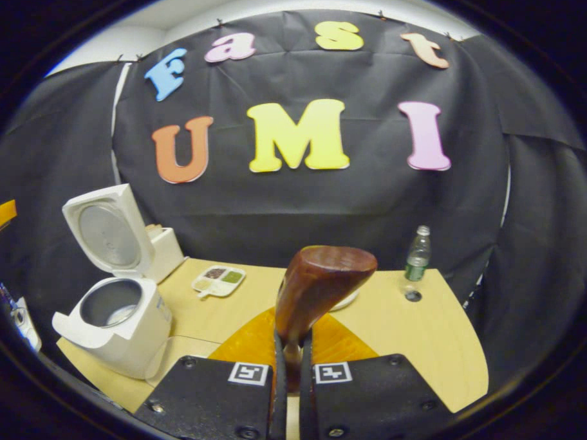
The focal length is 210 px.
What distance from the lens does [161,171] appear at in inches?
27.63

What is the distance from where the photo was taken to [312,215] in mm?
716

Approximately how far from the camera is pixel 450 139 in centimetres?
55.1

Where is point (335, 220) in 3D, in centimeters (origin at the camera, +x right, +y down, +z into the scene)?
(14.7, 0.1, 70.8)

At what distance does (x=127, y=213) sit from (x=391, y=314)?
0.656 metres

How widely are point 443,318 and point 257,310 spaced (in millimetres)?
498

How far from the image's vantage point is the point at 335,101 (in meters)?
0.620

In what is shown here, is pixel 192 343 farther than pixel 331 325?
Yes

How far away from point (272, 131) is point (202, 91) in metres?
0.384

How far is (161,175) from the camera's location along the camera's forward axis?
70.8 cm

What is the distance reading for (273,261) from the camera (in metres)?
0.789

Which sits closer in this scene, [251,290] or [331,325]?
[331,325]

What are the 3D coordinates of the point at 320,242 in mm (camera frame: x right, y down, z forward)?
(99, 91, 739)

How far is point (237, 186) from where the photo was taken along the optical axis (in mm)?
738

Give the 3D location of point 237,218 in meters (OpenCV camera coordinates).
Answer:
(-0.213, -0.008, 0.760)

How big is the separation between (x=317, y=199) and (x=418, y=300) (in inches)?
19.43

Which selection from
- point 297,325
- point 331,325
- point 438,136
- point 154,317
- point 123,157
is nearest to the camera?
point 297,325

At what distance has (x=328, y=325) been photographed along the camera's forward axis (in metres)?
0.107

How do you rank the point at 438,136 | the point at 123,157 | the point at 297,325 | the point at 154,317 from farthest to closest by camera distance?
the point at 123,157 > the point at 438,136 > the point at 154,317 > the point at 297,325

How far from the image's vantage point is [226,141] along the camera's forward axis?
69.7 cm

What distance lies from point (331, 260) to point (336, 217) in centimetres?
64.9

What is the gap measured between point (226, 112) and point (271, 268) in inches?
27.24

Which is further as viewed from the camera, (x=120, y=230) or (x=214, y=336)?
(x=214, y=336)
